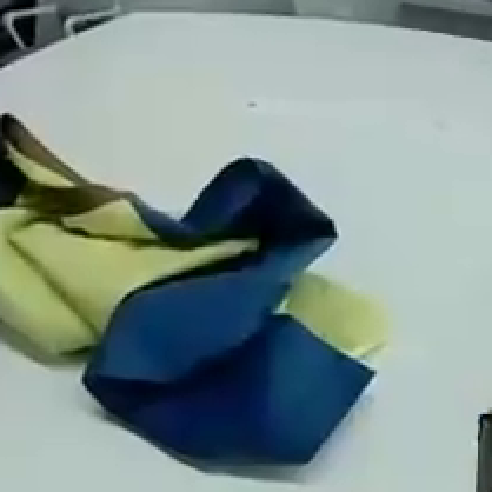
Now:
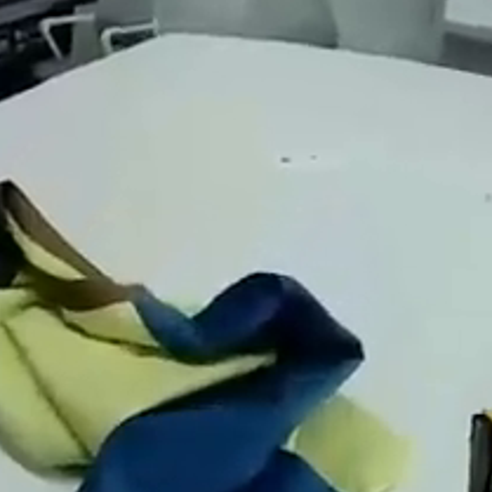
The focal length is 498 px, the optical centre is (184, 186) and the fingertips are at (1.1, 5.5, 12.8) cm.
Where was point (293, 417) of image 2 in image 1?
[282, 285]
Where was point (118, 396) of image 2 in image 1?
[121, 280]
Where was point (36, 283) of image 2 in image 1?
[36, 202]
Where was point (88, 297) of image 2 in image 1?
[86, 201]
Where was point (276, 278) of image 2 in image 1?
[254, 164]
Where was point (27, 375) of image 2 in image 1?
[35, 275]
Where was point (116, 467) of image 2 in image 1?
[124, 336]
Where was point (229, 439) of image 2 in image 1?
[225, 305]
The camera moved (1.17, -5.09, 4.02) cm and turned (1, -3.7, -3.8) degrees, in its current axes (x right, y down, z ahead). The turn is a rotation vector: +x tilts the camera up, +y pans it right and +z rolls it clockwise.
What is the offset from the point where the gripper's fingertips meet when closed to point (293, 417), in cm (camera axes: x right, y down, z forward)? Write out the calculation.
Match in image 1: (282, 285)
Lens distortion: too large to triangulate
Estimated depth ≈ 21.3 cm
Right of the camera ≈ 5.2 cm
Down from the camera ≈ 10.9 cm
Offset = (right, down, depth) - fingertips = (5.2, 10.9, 21.3) - (1.1, 5.5, 12.8) = (4.1, 5.4, 8.5) cm
Between the fingers? no
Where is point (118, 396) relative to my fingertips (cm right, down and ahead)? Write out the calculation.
Match in image 1: (121, 280)
Lens distortion: too large to triangulate
Estimated depth ≈ 23.0 cm
Right of the camera ≈ -3.2 cm
Down from the camera ≈ 10.4 cm
Offset = (right, down, depth) - fingertips = (-3.2, 10.4, 23.0) - (1.1, 5.5, 12.8) = (-4.3, 4.9, 10.2) cm
Between the fingers? no
